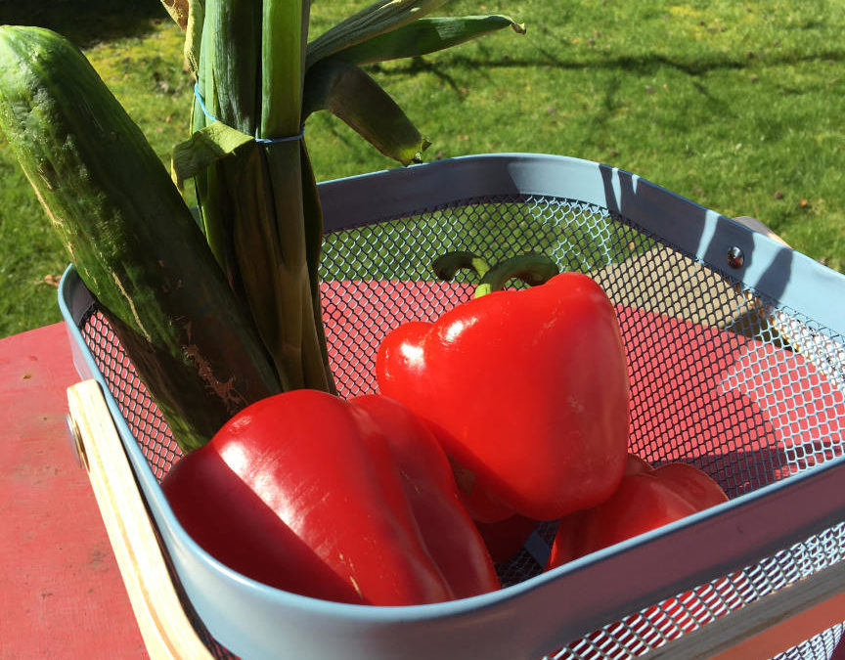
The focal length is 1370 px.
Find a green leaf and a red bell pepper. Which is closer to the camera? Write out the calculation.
Green leaf: at (426, 38), depth ≈ 48.4 cm
Red bell pepper: at (332, 504), depth ≈ 38.8 cm
Comparison: 38.8 < 48.4
Closer to the camera: red bell pepper
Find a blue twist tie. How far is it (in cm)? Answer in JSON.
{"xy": [256, 139], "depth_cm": 44.6}
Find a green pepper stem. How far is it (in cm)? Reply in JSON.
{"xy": [518, 271], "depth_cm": 51.0}
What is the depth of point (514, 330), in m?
0.470
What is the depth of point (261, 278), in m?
0.476
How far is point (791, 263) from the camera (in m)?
0.467
